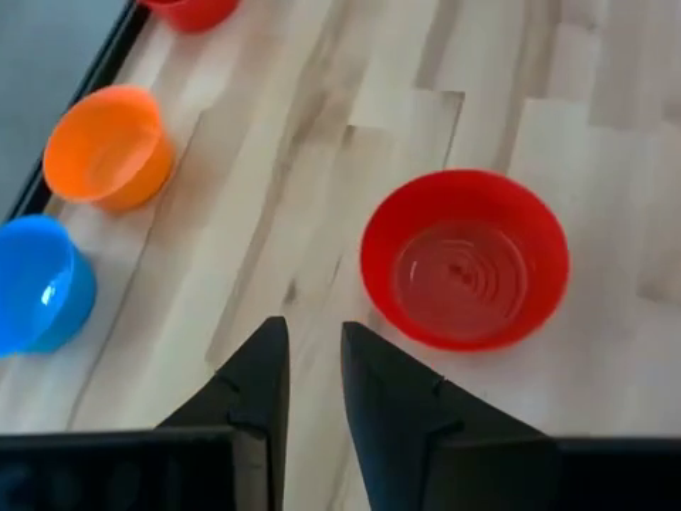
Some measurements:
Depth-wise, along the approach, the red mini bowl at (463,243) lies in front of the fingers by 21.0 centimeters.
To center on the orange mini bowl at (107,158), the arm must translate left.
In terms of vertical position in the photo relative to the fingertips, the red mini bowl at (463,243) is further up.
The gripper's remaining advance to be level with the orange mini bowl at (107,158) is 35.9 centimeters.
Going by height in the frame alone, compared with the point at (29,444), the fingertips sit higher.
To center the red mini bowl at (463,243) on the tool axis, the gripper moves 12.0 centimeters right and 4.4 centimeters down.
